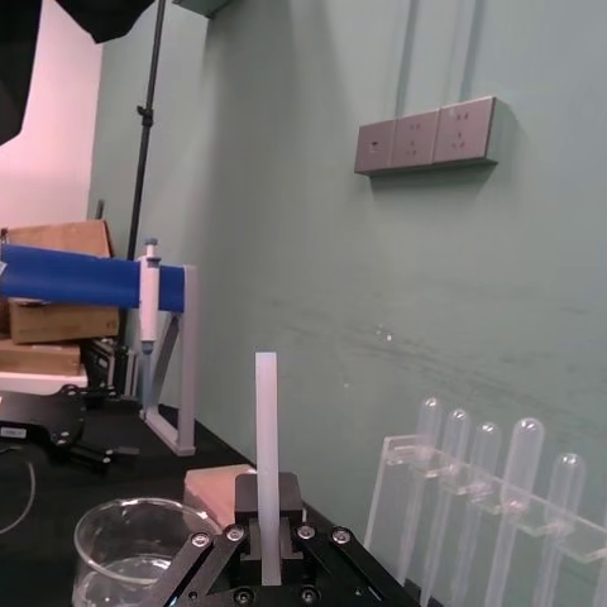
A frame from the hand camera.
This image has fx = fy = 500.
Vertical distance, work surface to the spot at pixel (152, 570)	8.8 centimeters
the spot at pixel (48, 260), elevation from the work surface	25.1 centimeters
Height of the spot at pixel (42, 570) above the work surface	0.0 centimeters
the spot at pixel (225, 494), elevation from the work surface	5.2 centimeters
